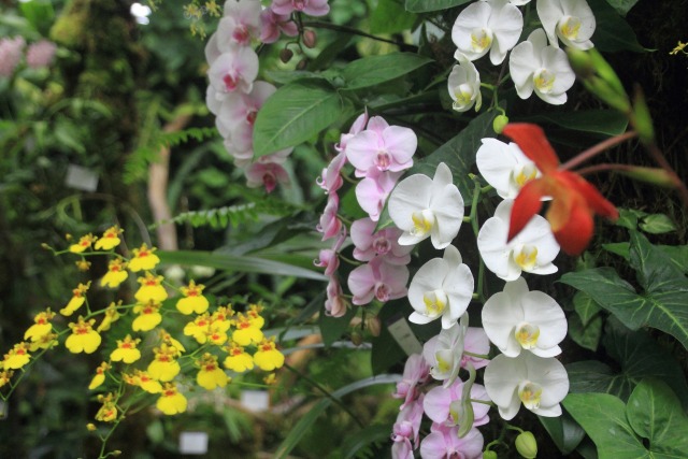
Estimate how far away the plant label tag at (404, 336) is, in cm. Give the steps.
Edges: (396, 320), (418, 353)
Real size ≈ 5.9 cm
Size in the image = sqrt((418 - 396)^2 + (353 - 320)^2) = 40 px
Focal length ≈ 760 px
Distance from the camera = focal length * real size / size in the image = 760 * 5.9 / 40 = 112.1 cm
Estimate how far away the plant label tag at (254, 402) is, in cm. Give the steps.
Edges: (240, 401), (269, 401)
Real size ≈ 7.0 cm
Size in the image = 269 - 240 = 29 px
Distance from the camera = focal length * real size / size in the image = 760 * 7.0 / 29 = 183.4 cm
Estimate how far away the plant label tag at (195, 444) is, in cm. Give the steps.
Edges: (178, 443), (208, 443)
Real size ≈ 7.3 cm
Size in the image = 208 - 178 = 30 px
Distance from the camera = focal length * real size / size in the image = 760 * 7.3 / 30 = 184.9 cm
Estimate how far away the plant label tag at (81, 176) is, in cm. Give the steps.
Edges: (65, 174), (98, 182)
Real size ≈ 10.6 cm
Size in the image = sqrt((98 - 65)^2 + (182 - 174)^2) = 34 px
Distance from the camera = focal length * real size / size in the image = 760 * 10.6 / 34 = 236.9 cm
